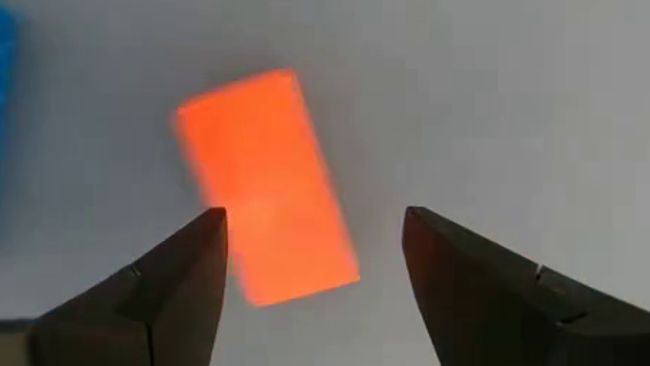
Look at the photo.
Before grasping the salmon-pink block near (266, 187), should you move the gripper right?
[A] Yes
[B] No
B
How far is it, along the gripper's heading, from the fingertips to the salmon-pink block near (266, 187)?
5 millimetres
